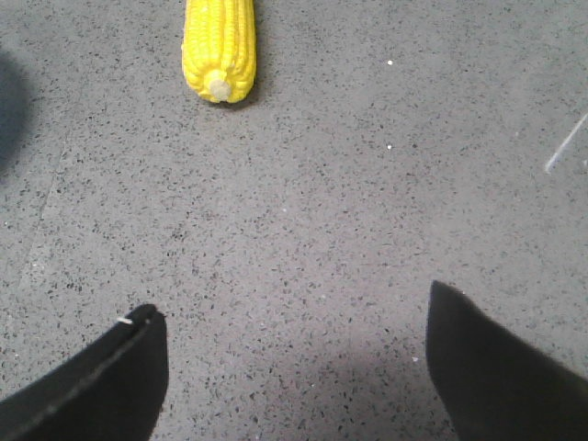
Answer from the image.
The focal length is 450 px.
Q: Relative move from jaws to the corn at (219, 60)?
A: Left: 2.0 inches / up: 2.3 inches / forward: 8.2 inches
